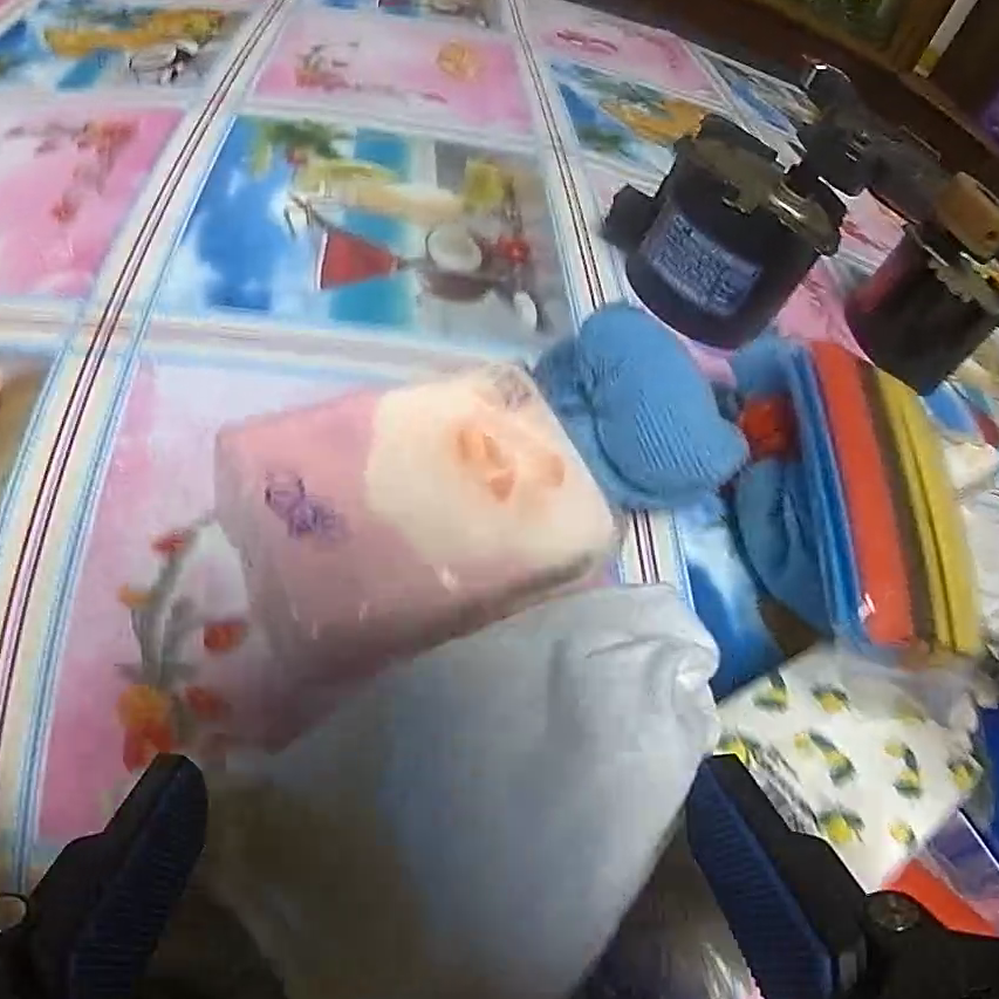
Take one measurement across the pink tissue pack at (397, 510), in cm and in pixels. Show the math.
True size: about 7.7 cm
Edges: (243, 569), (571, 445)
Size in pixels = sqrt((571 - 243)^2 + (569 - 445)^2) = 351 px
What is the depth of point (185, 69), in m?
0.259
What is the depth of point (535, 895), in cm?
10.1
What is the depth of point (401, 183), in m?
0.241
